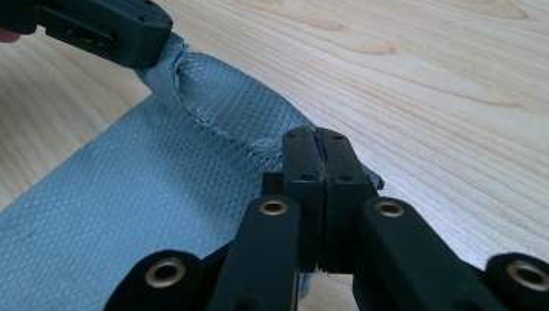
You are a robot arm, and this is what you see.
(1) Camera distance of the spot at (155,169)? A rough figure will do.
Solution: Approximately 15 centimeters
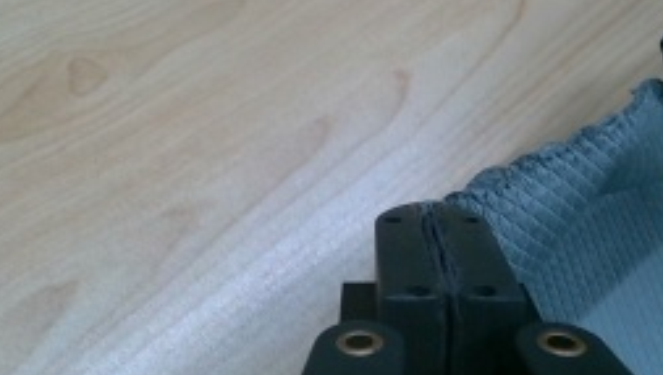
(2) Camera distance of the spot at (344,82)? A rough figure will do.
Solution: Approximately 18 centimeters
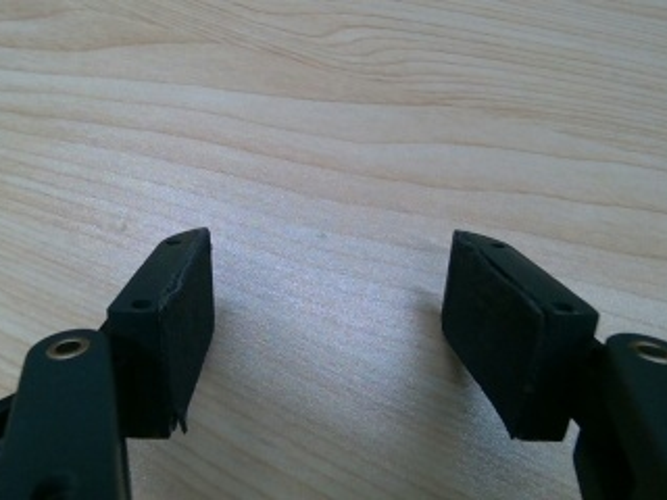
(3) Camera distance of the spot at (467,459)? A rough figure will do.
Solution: Approximately 10 centimeters
